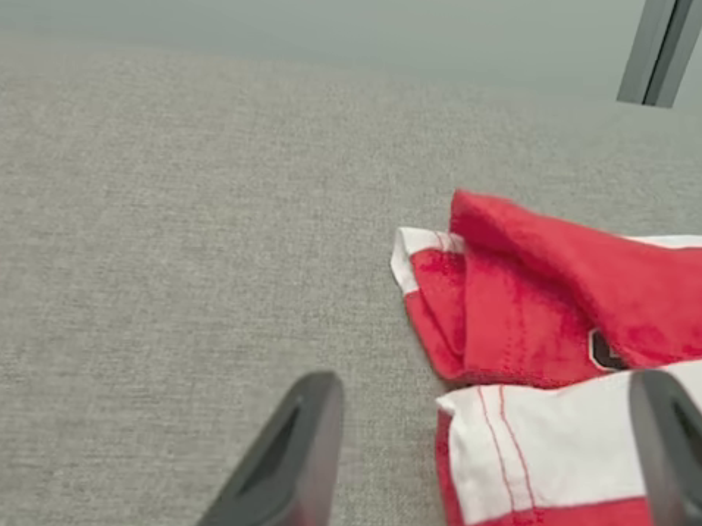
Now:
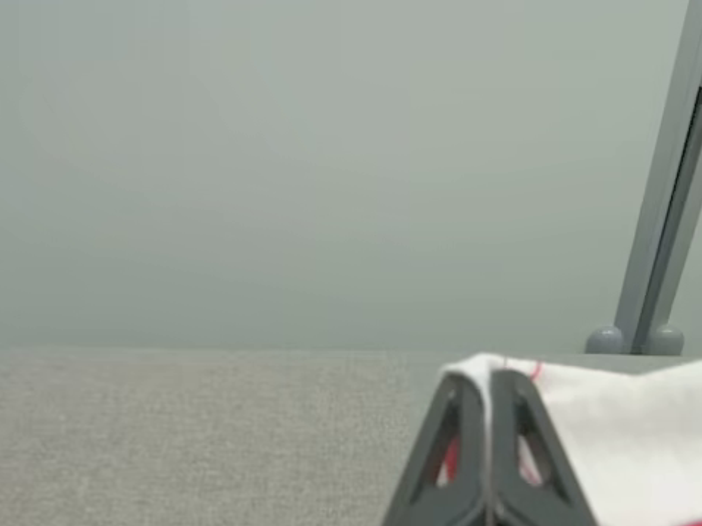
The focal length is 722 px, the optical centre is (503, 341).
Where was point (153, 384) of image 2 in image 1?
[119, 54]
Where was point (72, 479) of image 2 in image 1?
[30, 106]
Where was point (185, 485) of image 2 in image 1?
[141, 119]
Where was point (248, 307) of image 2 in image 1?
[236, 58]
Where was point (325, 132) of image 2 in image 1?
out of view
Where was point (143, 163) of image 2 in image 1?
out of view
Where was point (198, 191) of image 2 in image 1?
out of view
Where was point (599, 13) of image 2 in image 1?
out of view
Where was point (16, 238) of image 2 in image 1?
out of view
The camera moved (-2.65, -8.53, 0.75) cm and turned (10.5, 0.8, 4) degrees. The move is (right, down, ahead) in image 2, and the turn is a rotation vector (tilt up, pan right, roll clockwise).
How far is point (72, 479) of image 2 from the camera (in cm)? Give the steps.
Match in image 1: (30, 106)
Lens distortion: too large to triangulate
Depth by eye: about 29.1 cm
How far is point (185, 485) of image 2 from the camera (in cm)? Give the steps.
Match in image 1: (141, 119)
Lens distortion: small
Corrected for the turn = (141, 119) rotated by (-10.5, -0.8, -4) degrees = (132, 281)
Disparity in y = 281 - 485 = -204 px
Pixels from centre = 281 - 341 = -60 px
Depth = (focal length * move down - pixels from centre * move ahead) / disparity = (722 * (-8.53) - (-60) * 0.75) / (-204) = (-6158.66 - (-45)) / (-204) = -6113.66 / (-204) = 30.0 cm
